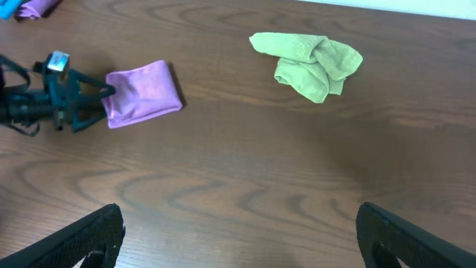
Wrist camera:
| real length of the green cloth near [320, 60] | 22.4cm |
